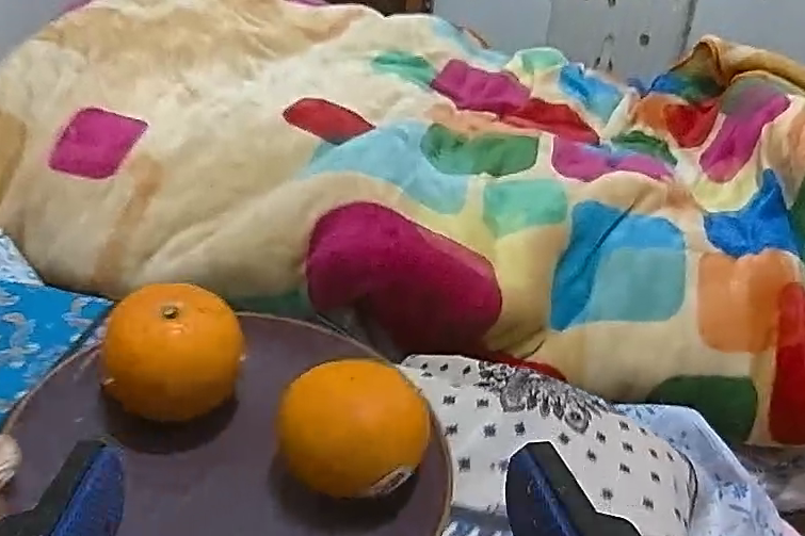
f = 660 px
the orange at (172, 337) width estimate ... 6.4 centimetres
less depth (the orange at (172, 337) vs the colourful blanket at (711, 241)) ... the orange
